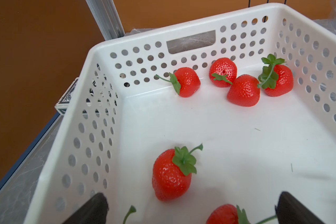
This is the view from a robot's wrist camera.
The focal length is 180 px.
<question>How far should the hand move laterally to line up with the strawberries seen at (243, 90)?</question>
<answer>2.5 in right.</answer>
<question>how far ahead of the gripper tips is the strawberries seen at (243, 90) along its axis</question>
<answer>5.7 in.</answer>
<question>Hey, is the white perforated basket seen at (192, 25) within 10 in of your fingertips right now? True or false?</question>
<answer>True.</answer>
